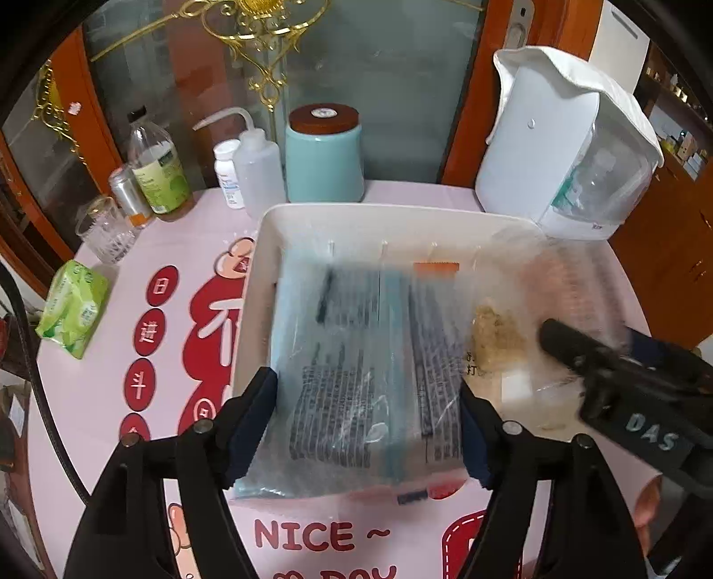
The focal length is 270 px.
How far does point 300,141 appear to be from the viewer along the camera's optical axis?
0.905ft

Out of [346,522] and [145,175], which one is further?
[145,175]

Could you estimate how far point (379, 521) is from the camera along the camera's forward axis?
0.621ft

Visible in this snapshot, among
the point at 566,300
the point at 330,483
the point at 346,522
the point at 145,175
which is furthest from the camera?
the point at 145,175

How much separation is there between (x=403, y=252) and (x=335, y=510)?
0.284 meters

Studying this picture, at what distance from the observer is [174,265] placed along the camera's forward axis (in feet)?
1.045

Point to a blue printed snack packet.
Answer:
(356, 356)

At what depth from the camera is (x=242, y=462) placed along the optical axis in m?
0.068

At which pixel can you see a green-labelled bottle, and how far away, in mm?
(156,173), 278 mm

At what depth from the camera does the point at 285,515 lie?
0.615 ft

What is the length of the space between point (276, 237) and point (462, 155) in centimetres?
34.6

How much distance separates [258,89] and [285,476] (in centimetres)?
44.0

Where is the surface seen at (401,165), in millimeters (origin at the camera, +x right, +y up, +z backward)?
(84, 244, -444)

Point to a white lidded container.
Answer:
[565,146]

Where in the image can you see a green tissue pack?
(73,307)

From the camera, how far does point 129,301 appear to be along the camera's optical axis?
28.6 centimetres

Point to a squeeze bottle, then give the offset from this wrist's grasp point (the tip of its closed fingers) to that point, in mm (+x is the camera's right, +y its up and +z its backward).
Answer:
(259, 169), offset (-116, 196, -164)

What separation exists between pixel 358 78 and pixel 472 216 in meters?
0.261

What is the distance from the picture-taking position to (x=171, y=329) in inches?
10.71

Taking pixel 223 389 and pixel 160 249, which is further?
pixel 160 249

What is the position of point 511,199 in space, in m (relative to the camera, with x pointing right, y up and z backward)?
(0.207, 0.134, -0.301)

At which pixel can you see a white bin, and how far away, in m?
[392, 211], 0.264 m

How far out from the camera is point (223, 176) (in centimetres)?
31.8
